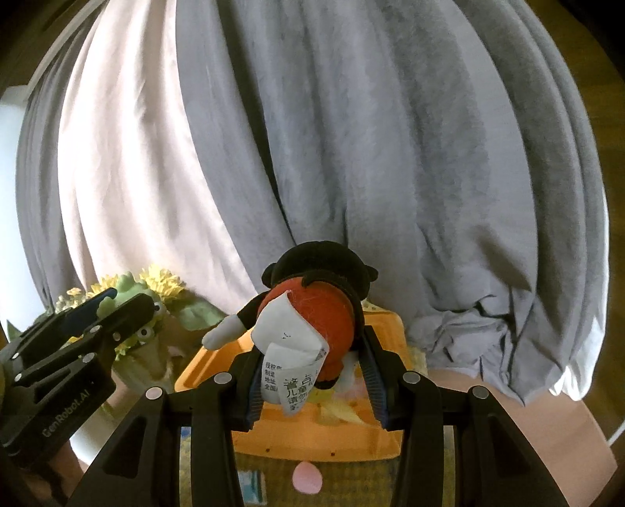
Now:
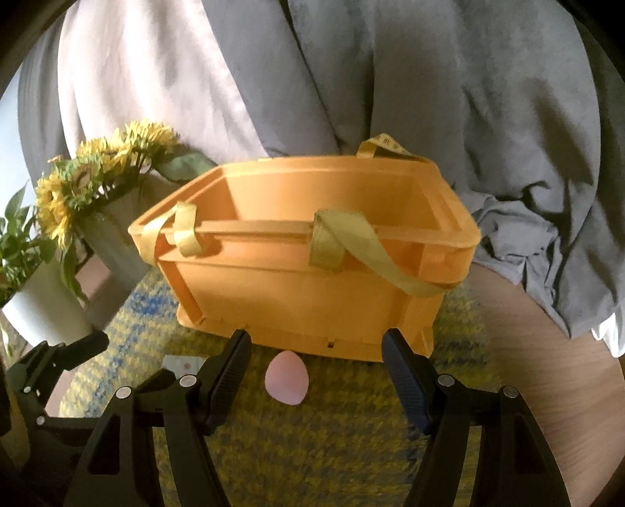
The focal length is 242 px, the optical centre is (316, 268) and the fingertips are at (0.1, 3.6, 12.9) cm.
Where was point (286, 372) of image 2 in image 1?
[305, 474]
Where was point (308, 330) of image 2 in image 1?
[316, 445]
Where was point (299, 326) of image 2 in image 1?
[310, 443]
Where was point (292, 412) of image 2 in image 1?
[314, 498]
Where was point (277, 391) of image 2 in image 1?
[301, 486]
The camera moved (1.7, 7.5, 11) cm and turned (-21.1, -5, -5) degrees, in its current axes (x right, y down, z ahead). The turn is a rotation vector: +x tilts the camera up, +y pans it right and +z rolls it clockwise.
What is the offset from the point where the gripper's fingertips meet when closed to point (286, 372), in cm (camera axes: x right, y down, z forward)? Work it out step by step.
Same point in image 1: (305, 474)
Lens distortion: too large to triangulate
Depth by eye ≈ 18.2 cm
Right of the camera ≈ -2.4 cm
Down from the camera ≈ 8.5 cm
Offset = (right, down, depth) - fingertips = (-2.4, 8.5, 18.2) - (0.1, 3.6, 12.9) = (-2.5, 4.9, 5.3) cm
Between the fingers? no
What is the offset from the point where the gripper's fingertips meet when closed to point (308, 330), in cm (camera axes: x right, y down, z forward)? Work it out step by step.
Same point in image 1: (316, 445)
Lens distortion: too large to triangulate
Depth by eye ≈ 22.1 cm
Right of the camera = (x - centre x) · depth / focal length = (308 - 316) · 22.1 / 242 = -0.7 cm
Down from the camera = (y - centre y) · depth / focal length = (330 - 268) · 22.1 / 242 = 5.7 cm
Offset = (right, down, depth) - fingertips = (-0.7, 5.7, 22.1) - (0.1, 3.6, 12.9) = (-0.8, 2.1, 9.2) cm
Between the fingers? no
